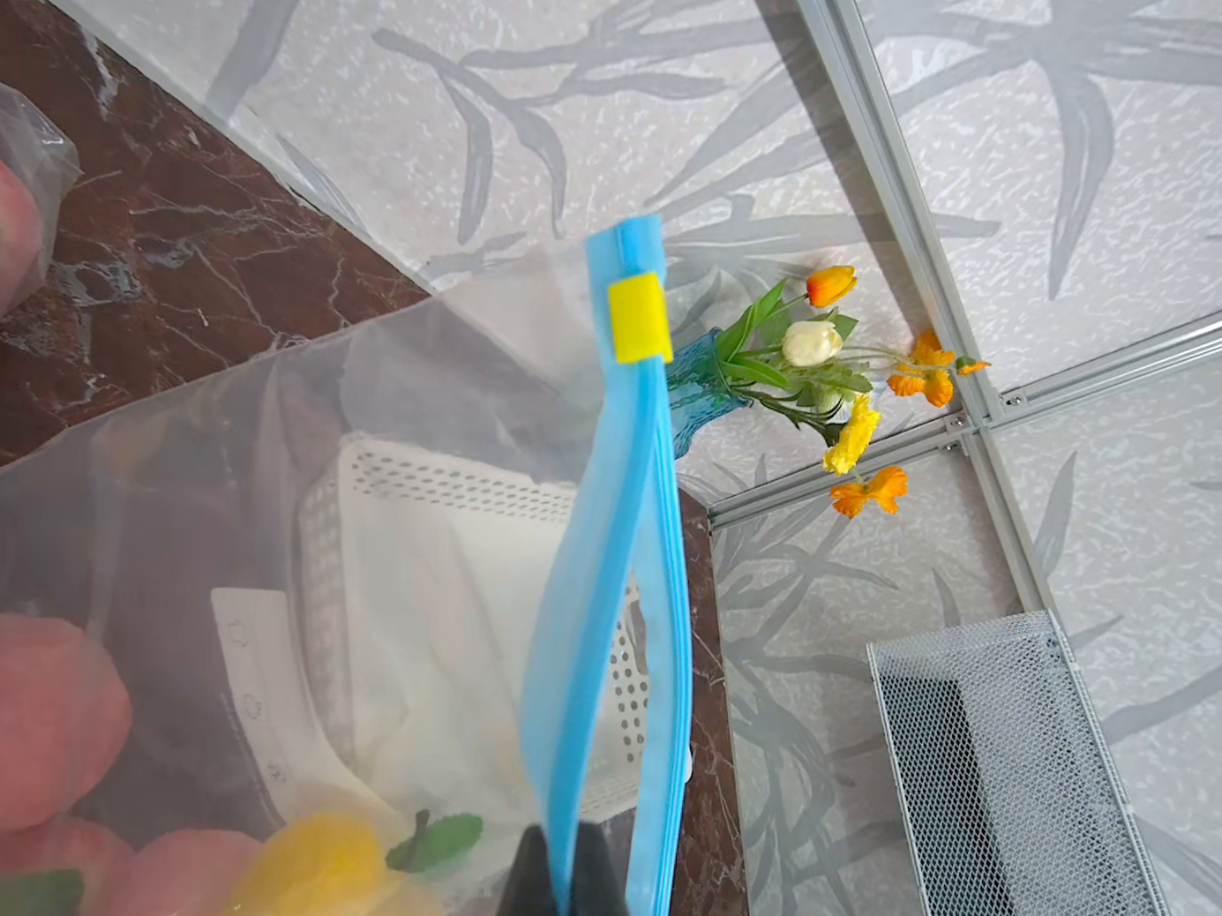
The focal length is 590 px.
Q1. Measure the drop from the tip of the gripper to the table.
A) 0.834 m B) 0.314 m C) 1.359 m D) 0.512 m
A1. B)

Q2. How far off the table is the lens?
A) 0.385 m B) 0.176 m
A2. A)

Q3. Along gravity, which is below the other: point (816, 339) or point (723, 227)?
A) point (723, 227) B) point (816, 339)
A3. A)

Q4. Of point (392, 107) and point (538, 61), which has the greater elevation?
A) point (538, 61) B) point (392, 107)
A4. A)

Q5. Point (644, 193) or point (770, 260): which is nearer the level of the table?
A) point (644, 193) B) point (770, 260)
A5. A)

